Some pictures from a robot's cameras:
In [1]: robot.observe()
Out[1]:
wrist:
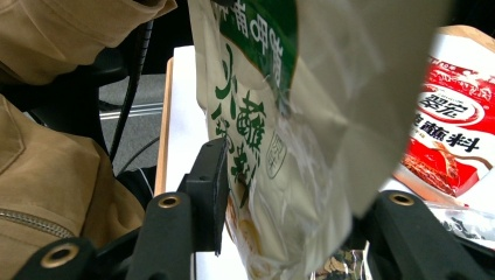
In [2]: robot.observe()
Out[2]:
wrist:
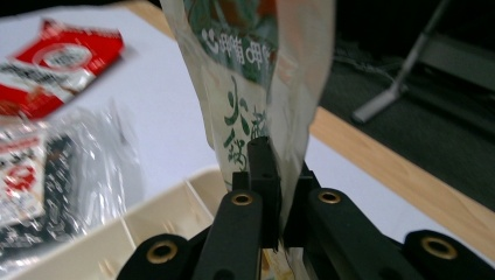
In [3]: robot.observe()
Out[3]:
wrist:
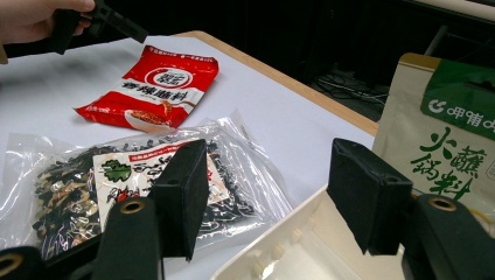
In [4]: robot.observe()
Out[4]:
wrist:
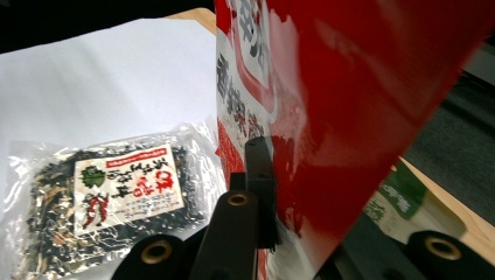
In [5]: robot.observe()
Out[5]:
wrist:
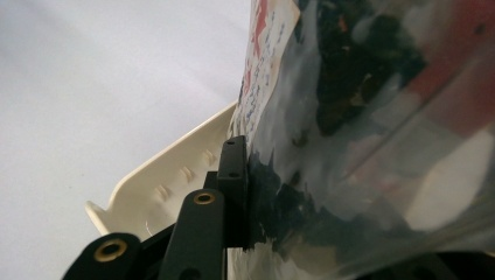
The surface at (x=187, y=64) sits 12 inches from the camera.
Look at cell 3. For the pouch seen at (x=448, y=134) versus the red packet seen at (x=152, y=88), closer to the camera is the pouch.
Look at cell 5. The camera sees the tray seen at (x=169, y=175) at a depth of 8 inches.
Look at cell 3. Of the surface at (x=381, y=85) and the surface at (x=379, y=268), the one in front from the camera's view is the surface at (x=379, y=268).
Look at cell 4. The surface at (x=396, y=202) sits 8 inches from the camera.
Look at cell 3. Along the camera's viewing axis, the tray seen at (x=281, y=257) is 9 inches out.
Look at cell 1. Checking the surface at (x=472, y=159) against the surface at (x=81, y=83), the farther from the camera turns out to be the surface at (x=81, y=83).
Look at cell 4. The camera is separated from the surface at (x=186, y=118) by 17 inches.
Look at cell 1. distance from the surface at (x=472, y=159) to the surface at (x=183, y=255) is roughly 12 inches
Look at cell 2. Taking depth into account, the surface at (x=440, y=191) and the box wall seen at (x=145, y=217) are 12 inches apart.
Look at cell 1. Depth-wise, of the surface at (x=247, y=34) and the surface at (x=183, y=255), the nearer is the surface at (x=183, y=255).
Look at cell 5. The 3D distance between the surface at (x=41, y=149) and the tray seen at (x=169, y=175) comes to 5 inches.
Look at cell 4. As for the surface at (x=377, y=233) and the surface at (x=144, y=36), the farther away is the surface at (x=144, y=36).
